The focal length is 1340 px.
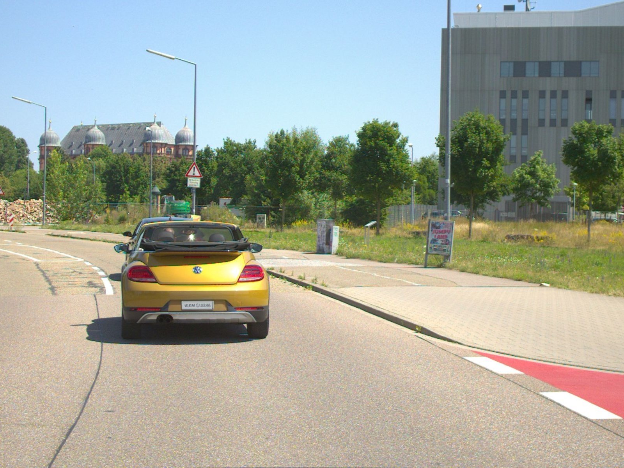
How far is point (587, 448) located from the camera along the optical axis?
9.01 meters

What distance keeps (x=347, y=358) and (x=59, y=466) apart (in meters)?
6.41

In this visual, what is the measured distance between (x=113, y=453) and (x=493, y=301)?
44.7 ft

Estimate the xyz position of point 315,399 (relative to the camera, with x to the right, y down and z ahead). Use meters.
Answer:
(0.03, 1.38, 11.21)

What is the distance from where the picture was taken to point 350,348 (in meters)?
15.6

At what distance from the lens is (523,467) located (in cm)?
828

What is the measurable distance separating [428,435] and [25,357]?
6.36 metres

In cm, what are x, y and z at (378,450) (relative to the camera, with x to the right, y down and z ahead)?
(44, 144, 898)

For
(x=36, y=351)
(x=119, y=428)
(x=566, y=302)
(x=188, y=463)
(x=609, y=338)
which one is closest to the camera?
(x=188, y=463)

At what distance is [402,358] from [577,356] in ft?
6.30

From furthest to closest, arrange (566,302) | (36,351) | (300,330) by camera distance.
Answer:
(566,302)
(300,330)
(36,351)

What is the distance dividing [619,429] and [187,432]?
316 cm

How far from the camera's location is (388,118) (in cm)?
7993

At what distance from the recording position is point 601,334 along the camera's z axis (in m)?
16.5

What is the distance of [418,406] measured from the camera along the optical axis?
10.9 meters

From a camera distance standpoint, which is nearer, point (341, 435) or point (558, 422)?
point (341, 435)

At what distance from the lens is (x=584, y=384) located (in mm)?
12401

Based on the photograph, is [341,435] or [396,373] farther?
[396,373]

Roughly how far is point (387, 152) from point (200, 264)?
211 ft

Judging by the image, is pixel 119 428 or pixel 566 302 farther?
pixel 566 302

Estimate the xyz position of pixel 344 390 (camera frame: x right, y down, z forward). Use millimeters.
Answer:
(282, 1373, 11764)

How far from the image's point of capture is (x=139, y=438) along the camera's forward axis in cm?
934

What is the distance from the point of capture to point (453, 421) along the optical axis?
10.1m
